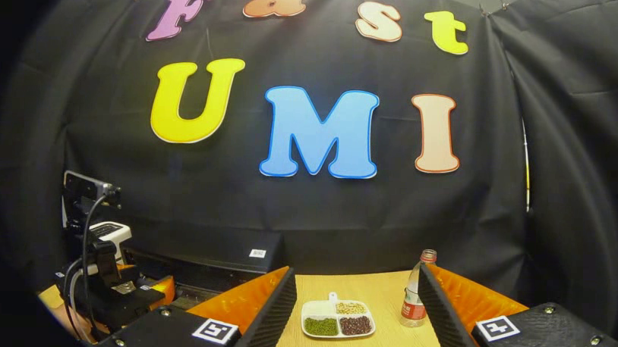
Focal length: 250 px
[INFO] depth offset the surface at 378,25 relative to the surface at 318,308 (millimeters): 210
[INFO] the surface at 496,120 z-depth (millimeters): 686
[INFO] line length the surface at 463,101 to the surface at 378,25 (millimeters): 440
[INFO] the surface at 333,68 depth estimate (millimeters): 679
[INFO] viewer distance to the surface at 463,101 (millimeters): 694
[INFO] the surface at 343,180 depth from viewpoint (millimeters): 685
